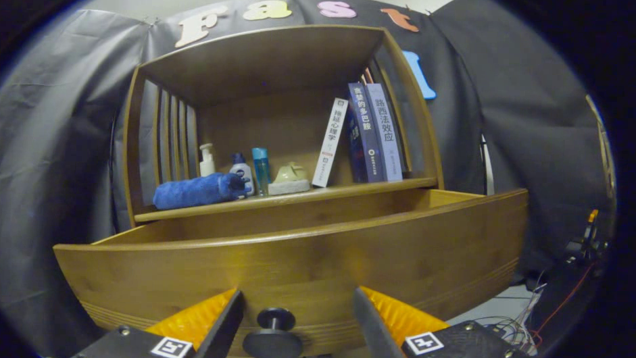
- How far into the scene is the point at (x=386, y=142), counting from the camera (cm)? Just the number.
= 44.9
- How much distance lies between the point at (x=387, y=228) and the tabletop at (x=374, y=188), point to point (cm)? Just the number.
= 19.7
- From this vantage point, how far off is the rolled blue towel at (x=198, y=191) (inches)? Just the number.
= 14.3
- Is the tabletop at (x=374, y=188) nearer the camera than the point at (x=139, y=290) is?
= Nope.
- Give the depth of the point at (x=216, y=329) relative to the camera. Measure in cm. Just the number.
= 7.5
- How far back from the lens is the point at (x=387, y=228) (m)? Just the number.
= 0.140
